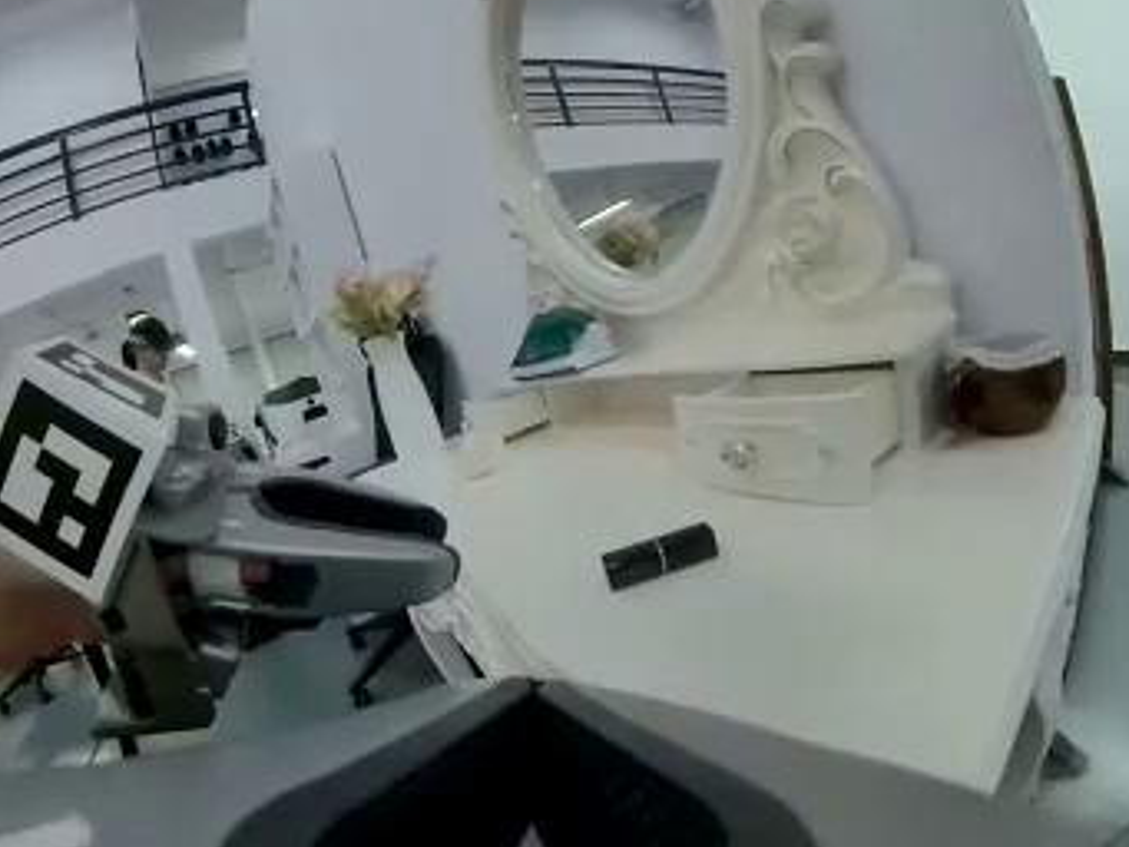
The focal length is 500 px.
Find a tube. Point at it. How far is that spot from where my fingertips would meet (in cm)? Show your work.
Where the fingertips would meet: at (504, 675), depth ≈ 10.7 cm
Tube: at (657, 560), depth ≈ 30.4 cm
Forward = object depth - fingertip depth = 30.4 - 10.7 = 19.7 cm
Right of the fingertips ≈ 8.3 cm
Down from the fingertips ≈ 2.3 cm
Total distance = √(forward² + right² + down²) = √(19.7² + 8.3² + 2.3²) = 21.5 cm
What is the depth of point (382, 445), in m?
1.69
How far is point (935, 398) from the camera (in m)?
0.34
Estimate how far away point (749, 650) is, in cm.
21.8
